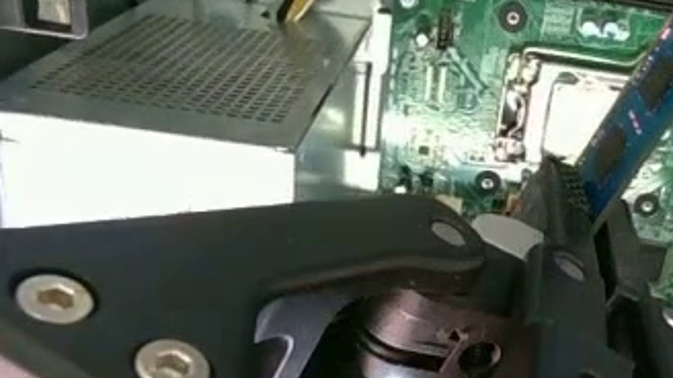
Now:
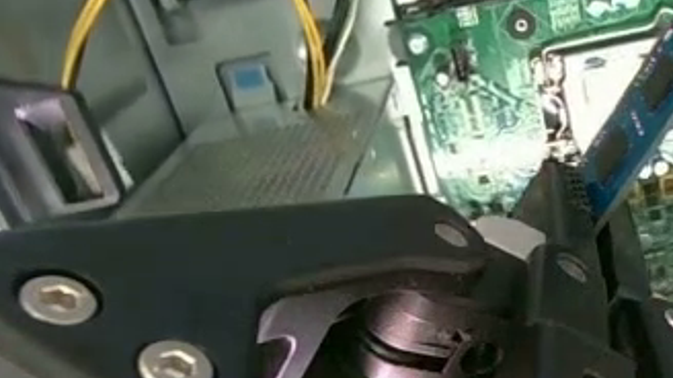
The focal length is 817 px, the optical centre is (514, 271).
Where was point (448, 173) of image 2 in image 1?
[392, 133]
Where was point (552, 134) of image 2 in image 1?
[504, 130]
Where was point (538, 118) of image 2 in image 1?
[497, 110]
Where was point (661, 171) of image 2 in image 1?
hidden
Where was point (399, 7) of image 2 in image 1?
out of view
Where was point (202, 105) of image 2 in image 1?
out of view
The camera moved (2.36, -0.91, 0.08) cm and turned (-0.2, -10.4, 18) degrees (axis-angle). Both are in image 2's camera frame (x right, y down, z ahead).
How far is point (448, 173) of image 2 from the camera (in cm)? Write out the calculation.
In image 1: (392, 133)
Lens distortion: small
Without the rotation = (392, 133) rotated by (0.2, 10.4, -18) degrees = (502, 153)
Disparity in x = 502 - 448 = 54 px
Pixels from centre = 502 - 514 = -12 px
Depth = (focal length * move right - pixels from centre * move ahead) / disparity = (817 * 2.36 - (-12) * 0.08) / 54 = (1928.12 - (-0.96)) / 54 = 1929.08 / 54 = 35.7 cm
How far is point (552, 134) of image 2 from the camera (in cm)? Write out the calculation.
In image 1: (504, 130)
Lens distortion: small
Without the rotation = (504, 130) rotated by (0.2, 10.4, -18) degrees = (607, 113)
Disparity in x = 607 - 552 = 55 px
Pixels from centre = 607 - 514 = 93 px
Depth = (focal length * move right - pixels from centre * move ahead) / disparity = (817 * 2.36 - 93 * 0.08) / 55 = (1928.12 - 7.44) / 55 = 1920.68 / 55 = 34.9 cm
